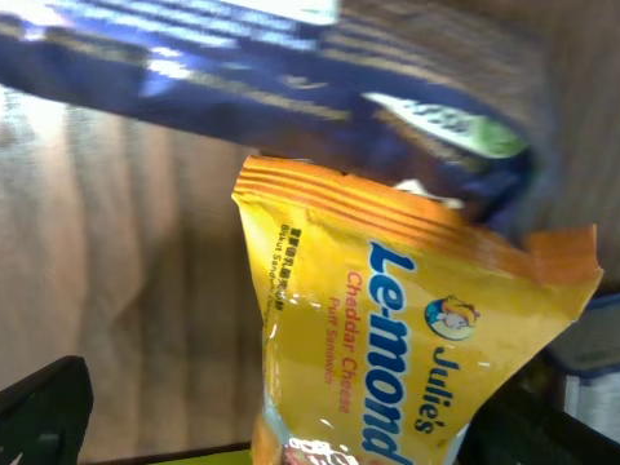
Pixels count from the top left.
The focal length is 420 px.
Of the blue wrapper seen at (386, 89) and the packet seen at (412, 309), the one the claw is nearest to is the packet.
